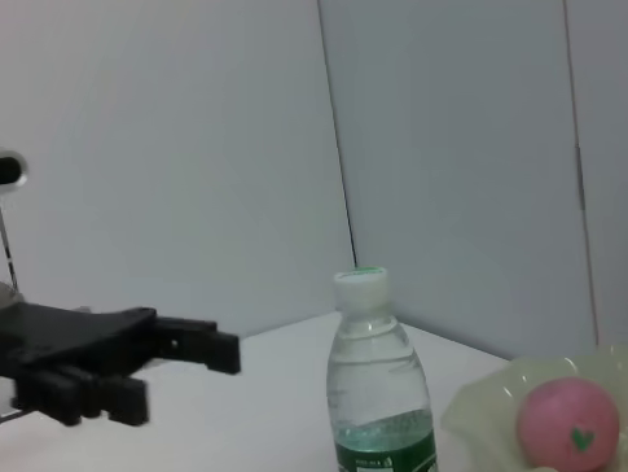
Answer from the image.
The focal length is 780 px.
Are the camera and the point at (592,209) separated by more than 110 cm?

No.

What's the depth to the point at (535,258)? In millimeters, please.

Roughly 708 mm.

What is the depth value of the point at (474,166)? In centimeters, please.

Close to 75.2 cm.

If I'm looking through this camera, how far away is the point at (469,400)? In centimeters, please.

The depth is 56.6 cm.

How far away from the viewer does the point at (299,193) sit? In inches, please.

Its depth is about 38.2 in.

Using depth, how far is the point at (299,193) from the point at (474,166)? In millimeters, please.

It comes to 279 mm.

